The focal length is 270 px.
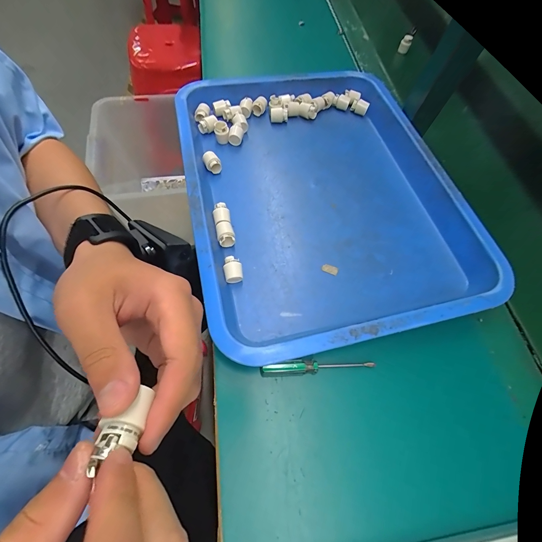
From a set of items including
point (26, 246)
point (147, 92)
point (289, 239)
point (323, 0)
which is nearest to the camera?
point (26, 246)

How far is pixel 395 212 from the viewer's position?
14.54 inches

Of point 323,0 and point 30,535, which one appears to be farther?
point 323,0

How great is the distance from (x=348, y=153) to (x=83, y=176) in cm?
35.9

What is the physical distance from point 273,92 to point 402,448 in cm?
50.7

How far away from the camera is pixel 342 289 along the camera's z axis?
12.31 inches

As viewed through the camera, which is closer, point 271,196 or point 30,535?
point 30,535

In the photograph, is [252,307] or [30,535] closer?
[30,535]

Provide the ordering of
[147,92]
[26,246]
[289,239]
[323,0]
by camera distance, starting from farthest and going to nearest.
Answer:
[147,92]
[323,0]
[289,239]
[26,246]

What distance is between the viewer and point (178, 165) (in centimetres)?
120.2

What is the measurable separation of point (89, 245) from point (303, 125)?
38.2cm

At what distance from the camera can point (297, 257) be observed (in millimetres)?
327

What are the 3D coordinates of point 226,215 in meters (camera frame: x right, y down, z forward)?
(-0.055, -0.070, 0.333)

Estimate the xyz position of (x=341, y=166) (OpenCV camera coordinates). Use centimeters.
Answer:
(10.6, -15.6, 40.0)

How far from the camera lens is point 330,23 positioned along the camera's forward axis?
677 mm

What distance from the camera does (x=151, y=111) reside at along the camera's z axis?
1039 millimetres

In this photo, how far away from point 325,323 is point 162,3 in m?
2.527

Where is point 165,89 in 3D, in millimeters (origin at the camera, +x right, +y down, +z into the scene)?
(-387, -666, 978)

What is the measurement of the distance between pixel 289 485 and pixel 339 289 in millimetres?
195

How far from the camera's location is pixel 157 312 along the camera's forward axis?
0.482ft

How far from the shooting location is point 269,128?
435mm

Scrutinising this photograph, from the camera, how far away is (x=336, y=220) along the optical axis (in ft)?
1.160

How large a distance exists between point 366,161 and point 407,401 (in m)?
0.326
